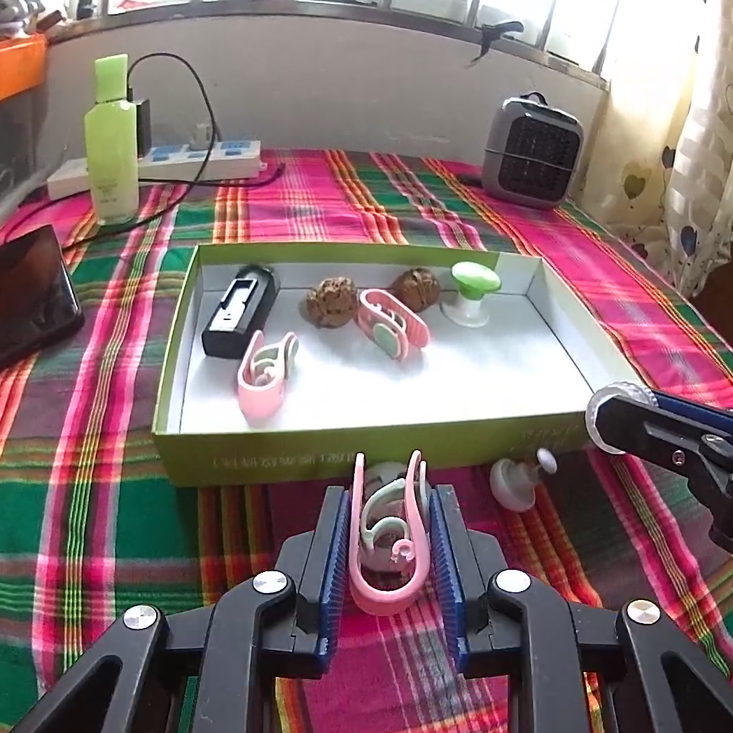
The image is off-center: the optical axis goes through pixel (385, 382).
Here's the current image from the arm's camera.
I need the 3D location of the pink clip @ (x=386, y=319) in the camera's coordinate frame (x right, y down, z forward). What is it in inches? (0.0, -1.5, 9.3)
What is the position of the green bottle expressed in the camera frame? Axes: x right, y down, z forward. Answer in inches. (-9.0, -8.6, 9.8)
